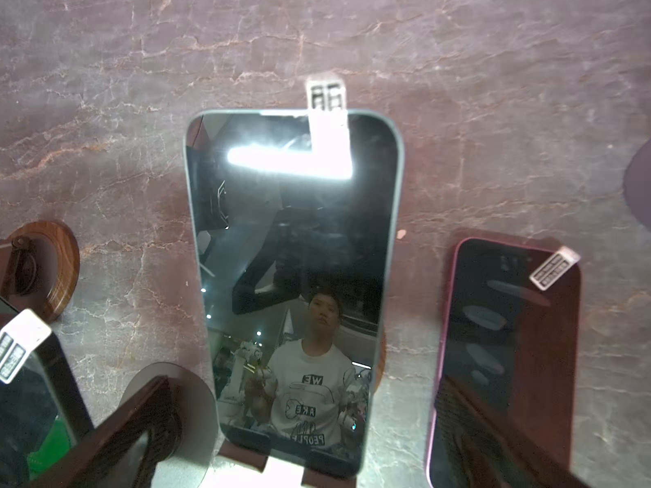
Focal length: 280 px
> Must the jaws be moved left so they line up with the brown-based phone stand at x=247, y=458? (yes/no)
Yes
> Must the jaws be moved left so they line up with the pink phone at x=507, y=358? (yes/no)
No
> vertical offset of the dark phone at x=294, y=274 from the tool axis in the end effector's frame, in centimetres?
The gripper's vertical error to the dark phone at x=294, y=274, expressed in its own frame, is 3.3 cm up.
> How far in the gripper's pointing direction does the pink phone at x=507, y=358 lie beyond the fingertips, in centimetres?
5.5 cm.
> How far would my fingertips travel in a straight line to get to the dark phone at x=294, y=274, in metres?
It's 0.038 m.
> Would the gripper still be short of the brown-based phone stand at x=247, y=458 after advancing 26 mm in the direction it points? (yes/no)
No
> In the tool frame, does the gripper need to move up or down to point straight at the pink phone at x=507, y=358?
In the end effector's frame, pointing straight at the pink phone at x=507, y=358 requires the gripper to move down.
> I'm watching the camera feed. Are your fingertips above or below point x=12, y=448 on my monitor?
In the photo, the fingertips are above point x=12, y=448.
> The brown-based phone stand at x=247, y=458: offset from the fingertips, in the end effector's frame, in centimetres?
Move the gripper 2.4 cm left, 6.3 cm down and 1.3 cm forward.
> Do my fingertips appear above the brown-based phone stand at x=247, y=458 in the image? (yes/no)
Yes.
